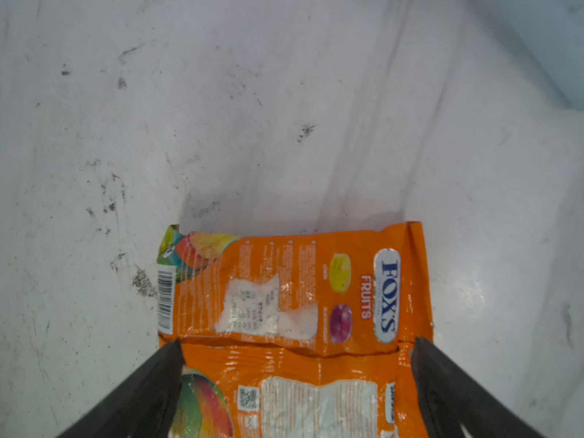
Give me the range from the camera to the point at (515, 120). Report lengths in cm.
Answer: 12.6
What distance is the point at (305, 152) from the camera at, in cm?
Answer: 15.3
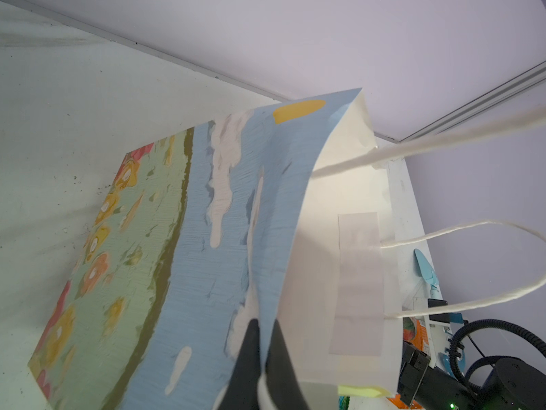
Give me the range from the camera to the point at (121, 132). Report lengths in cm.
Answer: 32.0
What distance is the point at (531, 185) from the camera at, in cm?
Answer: 56.7
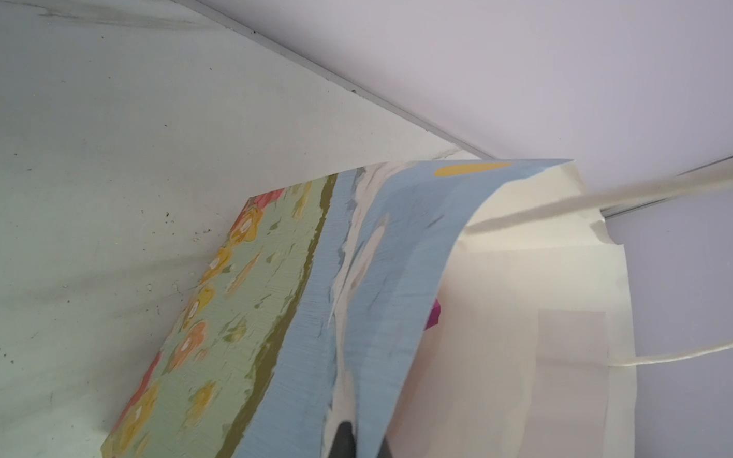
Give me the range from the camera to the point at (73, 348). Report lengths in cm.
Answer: 24.9
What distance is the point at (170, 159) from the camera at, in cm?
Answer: 32.6
